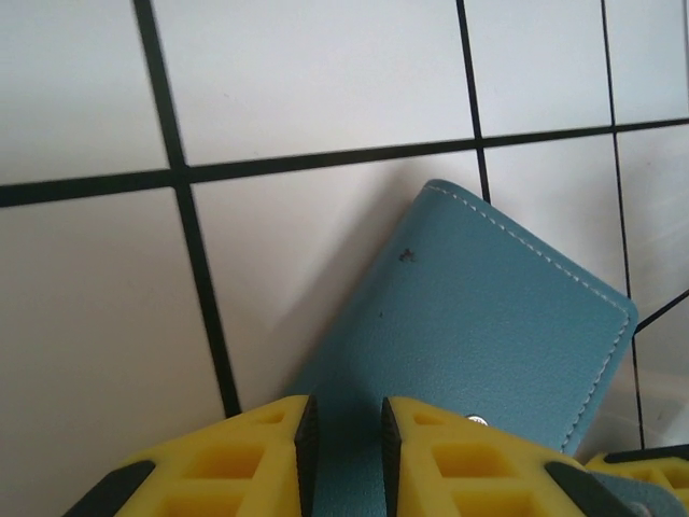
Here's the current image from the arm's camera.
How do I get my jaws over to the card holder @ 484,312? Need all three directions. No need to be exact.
35 millimetres to the right, 13 millimetres up, 22 millimetres forward
